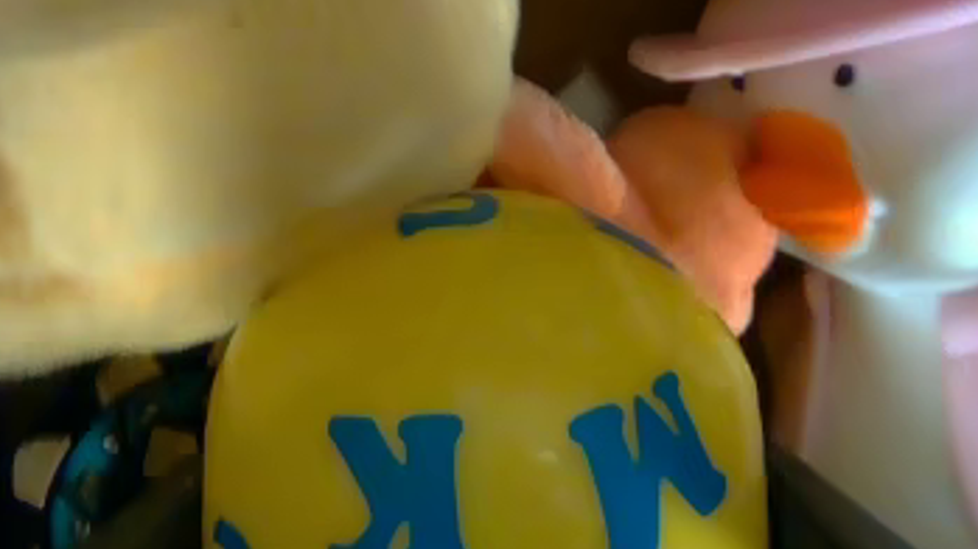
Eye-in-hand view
Q: How much lateral travel brings the tool tip in line with the yellow plush duck?
A: Close to 0.024 m to the left.
Q: What's the depth to the yellow plush duck?
A: 0.076 m, roughly.
